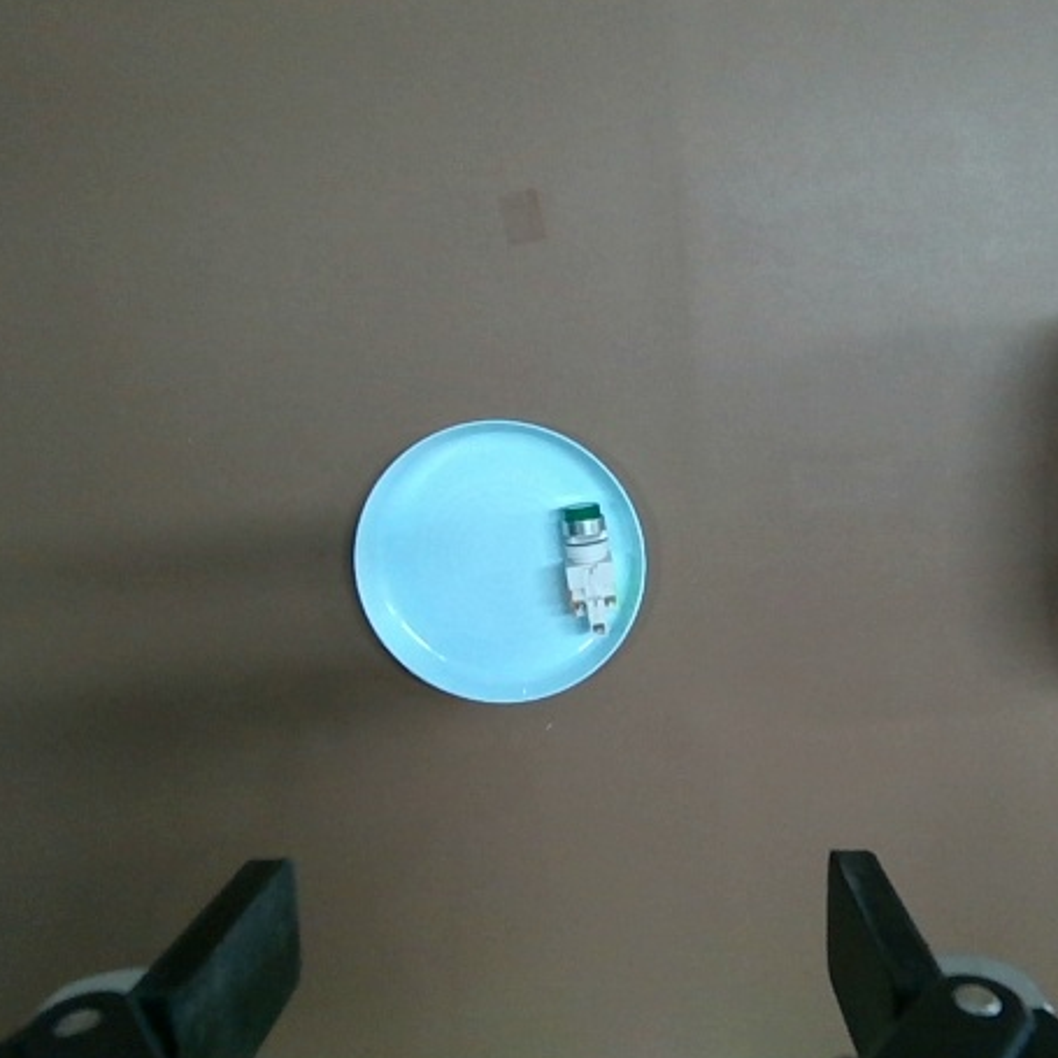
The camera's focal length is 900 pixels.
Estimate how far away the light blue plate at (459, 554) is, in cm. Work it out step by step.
Real size ~ 18.6 cm
Opposite edges: (354, 561), (645, 561)
Apparent size = 645 - 354 = 291 px
Depth = focal length * real size / apparent size = 900 * 18.6 / 291 = 57.5 cm
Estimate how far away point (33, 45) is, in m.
0.522
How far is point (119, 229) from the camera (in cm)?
54.3
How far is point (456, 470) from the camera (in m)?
0.575
